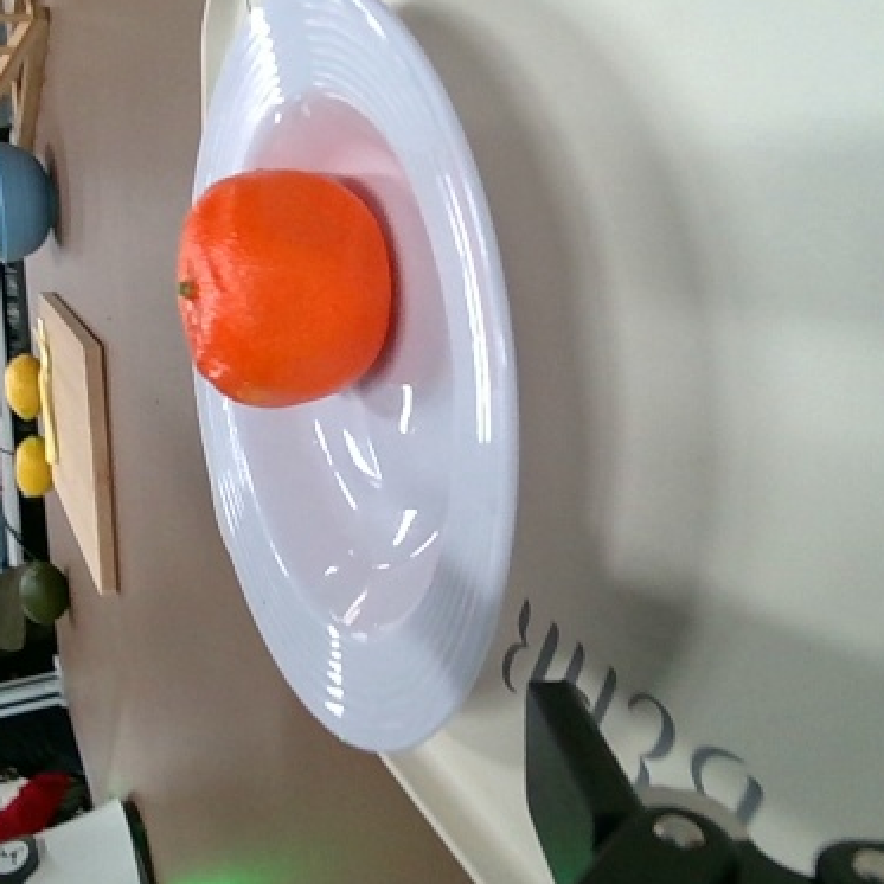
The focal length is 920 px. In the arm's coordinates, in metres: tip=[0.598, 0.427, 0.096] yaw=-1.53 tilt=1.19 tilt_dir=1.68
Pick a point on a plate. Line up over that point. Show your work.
Plate: pixel (380, 572)
Where the gripper would land: (651, 606)
Gap right in the picture ≈ -0.110 m
Gap up in the picture ≈ -0.034 m, after correcting for the viewing angle (in raw pixels, the point is above the landing spot)
Picture right, in the arm's axes = (cos(yaw), sin(yaw)) = (cos(-1.53), sin(-1.53)) = (0.041, -0.999)
Picture up, in the arm's axes = (-sin(yaw), cos(yaw)) = (0.999, 0.041)
Move = gap right * picture right + gap up * picture up = -0.110 * (0.041, -0.999) + (-0.034) * (0.999, 0.041) = (-0.038, 0.108) m
Target = tip + move = (0.598, 0.427) + (-0.038, 0.108) = (0.560, 0.535) m
Distance to move = sqrt((-0.038)^2 + 0.108^2) = 0.114 m
Already lined up (within 0.02 m)? 0.114 >= 0.02, so no
